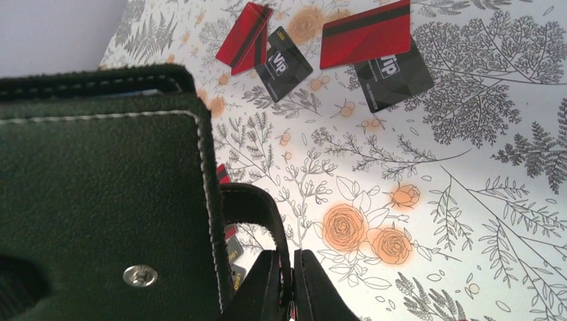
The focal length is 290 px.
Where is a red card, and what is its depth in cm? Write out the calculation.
Location: (367, 36)
Opposite edges: (321, 43), (410, 25)
Apparent span = √((410 − 321)² + (43 − 25)²) = 91 px
Actual span ≈ 8.4 cm
Depth = focal length × actual span ÷ apparent span = 290 × 8.4 ÷ 91 = 26.8 cm
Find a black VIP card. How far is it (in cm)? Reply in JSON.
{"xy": [239, 271], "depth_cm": 28.6}
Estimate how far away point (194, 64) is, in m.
0.408
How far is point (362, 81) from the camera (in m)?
0.263
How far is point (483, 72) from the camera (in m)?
0.212
